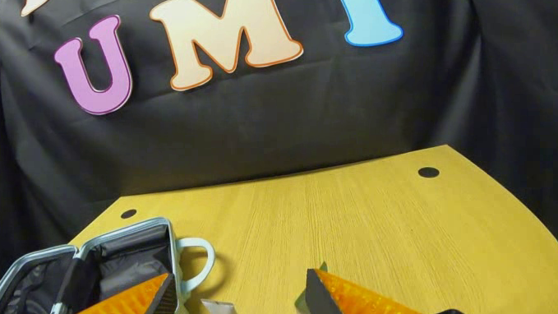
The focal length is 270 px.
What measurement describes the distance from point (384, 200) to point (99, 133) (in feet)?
2.663

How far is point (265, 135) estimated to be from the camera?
0.696 metres

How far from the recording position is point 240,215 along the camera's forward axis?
23.64 inches

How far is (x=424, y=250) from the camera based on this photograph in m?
0.375

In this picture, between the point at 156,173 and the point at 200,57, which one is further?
the point at 156,173

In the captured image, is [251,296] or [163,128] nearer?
[251,296]

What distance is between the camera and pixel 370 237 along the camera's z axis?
446 mm

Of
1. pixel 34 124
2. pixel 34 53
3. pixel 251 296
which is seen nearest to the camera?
pixel 251 296

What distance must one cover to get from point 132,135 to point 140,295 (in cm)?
69.3

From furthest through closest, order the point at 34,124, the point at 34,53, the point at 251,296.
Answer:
the point at 34,124 → the point at 34,53 → the point at 251,296

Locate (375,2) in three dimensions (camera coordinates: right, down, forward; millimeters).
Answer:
(279, -465, 558)

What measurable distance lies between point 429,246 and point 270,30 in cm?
63.6

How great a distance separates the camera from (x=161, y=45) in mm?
590

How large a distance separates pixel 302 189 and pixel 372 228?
0.777ft

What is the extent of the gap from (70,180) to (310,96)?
34.49 inches

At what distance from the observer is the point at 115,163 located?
0.714m

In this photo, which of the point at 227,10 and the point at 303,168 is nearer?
the point at 227,10

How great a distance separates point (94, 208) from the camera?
774 millimetres

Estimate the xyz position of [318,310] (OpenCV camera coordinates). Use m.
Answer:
(0.025, 0.094, 0.120)

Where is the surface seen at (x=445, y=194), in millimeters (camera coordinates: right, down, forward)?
(377, 89, 498)

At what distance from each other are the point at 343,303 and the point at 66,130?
0.927 metres

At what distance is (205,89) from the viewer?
2.105 ft

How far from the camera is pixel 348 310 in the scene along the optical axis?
0.324 ft
